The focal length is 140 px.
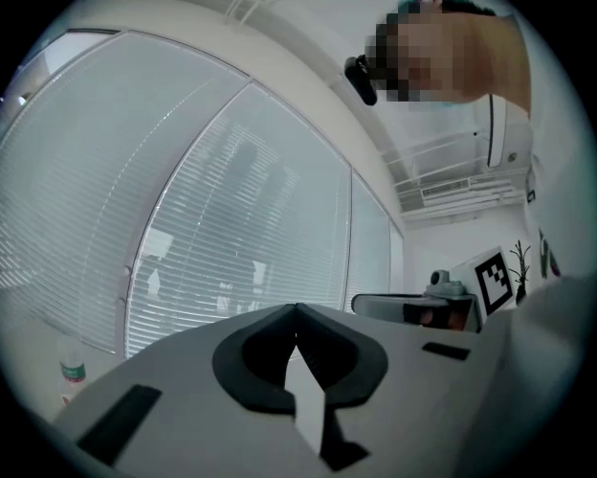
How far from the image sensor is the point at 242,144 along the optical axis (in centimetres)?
55.4

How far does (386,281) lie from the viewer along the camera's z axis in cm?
157.4

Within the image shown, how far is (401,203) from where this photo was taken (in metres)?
2.814

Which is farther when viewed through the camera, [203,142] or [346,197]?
[346,197]

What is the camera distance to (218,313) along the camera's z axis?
440mm

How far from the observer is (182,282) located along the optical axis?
1.227 ft

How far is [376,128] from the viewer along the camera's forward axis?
1755 mm

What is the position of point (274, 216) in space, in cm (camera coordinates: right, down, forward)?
(-10.9, -9.9, 63.5)

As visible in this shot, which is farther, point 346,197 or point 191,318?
point 346,197

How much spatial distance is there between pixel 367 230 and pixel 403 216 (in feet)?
6.733

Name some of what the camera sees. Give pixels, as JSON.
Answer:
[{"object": "window blinds", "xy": [231, 255]}]

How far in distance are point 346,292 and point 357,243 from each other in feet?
1.304

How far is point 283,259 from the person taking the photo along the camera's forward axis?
648 millimetres

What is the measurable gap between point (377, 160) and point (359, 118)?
705 millimetres

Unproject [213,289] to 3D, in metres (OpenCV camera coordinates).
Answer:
(-0.291, 0.175, 0.440)

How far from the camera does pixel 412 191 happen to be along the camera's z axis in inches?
97.13

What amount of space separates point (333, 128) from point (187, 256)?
147.1 centimetres

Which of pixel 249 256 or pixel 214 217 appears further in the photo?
pixel 249 256
